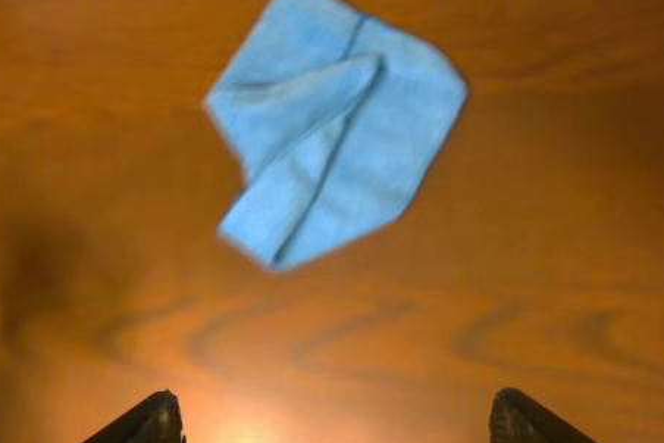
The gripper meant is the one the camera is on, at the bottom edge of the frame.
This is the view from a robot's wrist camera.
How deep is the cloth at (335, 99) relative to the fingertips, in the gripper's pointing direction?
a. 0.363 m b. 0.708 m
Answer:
a
